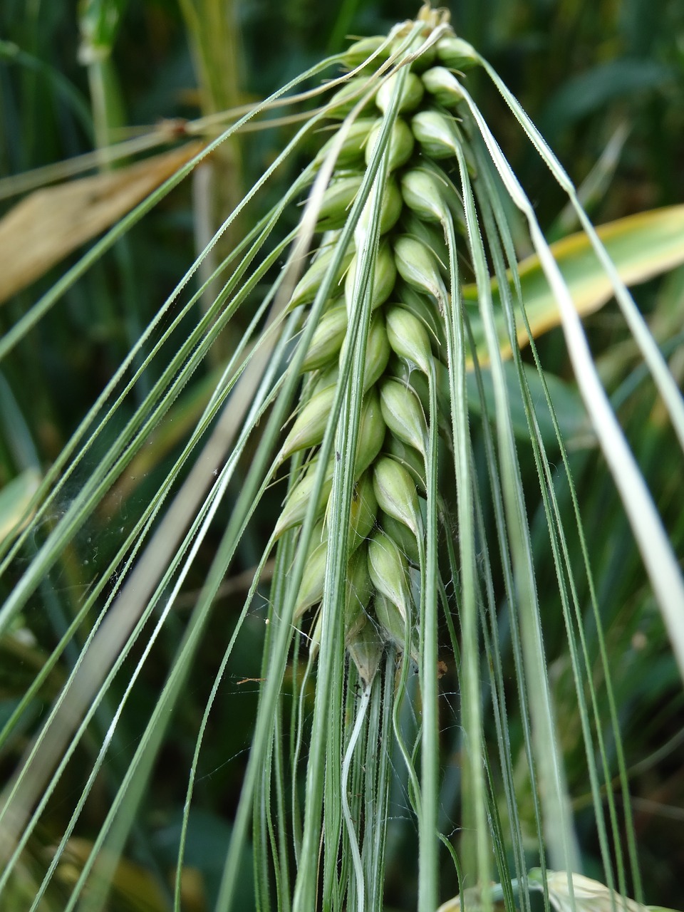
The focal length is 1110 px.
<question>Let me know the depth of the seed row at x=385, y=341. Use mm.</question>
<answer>116 millimeters</answer>
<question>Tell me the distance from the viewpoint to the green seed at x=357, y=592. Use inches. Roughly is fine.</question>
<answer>4 inches</answer>
